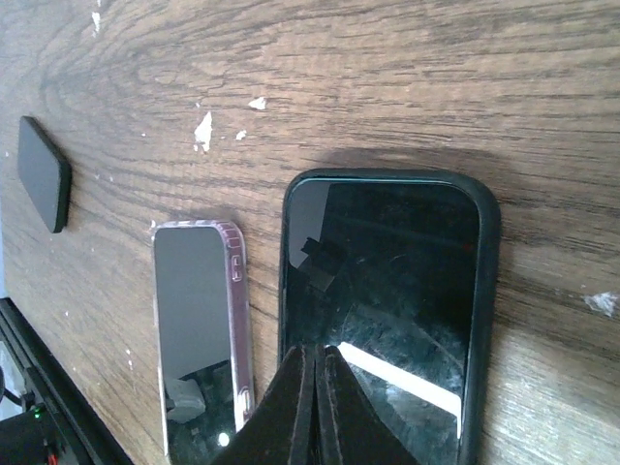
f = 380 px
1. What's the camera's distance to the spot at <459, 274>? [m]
~0.103 m
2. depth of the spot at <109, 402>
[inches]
~12.4 in
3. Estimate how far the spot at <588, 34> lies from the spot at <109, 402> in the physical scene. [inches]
~14.8 in
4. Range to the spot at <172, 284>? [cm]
~20.8 cm
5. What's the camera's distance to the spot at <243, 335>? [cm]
~17.8 cm
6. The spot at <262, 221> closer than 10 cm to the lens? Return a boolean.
false
